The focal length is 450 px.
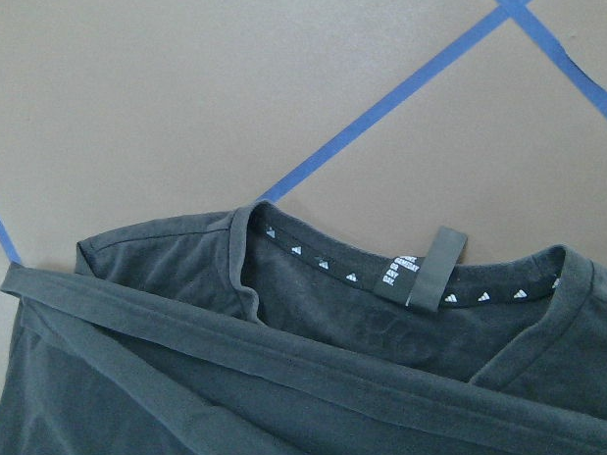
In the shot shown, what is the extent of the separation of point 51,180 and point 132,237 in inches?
3.73

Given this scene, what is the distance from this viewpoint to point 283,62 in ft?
1.02

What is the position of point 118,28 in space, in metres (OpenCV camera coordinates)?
(-0.145, -0.156, 0.355)

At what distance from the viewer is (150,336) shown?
30.2 cm

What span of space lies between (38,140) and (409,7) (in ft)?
0.99

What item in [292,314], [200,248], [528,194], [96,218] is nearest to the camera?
[528,194]

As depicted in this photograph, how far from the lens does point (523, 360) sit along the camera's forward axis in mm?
250

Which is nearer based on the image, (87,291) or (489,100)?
(489,100)

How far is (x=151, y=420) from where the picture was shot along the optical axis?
0.30 meters

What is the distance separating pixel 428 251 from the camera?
272 millimetres

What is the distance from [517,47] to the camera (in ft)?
0.88

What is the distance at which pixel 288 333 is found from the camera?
280mm

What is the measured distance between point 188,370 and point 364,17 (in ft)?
0.85

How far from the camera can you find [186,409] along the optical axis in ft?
0.93

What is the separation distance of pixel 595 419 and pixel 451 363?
0.07 meters

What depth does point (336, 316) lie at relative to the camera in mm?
281

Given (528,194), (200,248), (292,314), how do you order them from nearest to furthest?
(528,194) < (292,314) < (200,248)

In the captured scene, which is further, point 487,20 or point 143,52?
point 143,52

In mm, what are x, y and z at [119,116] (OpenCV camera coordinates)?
(-141, -85, 347)

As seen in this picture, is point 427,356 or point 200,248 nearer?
point 427,356

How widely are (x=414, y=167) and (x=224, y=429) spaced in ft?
0.65

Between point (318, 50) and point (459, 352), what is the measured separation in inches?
8.32

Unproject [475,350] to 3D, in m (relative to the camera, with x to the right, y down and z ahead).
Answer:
(0.097, 0.070, 0.258)
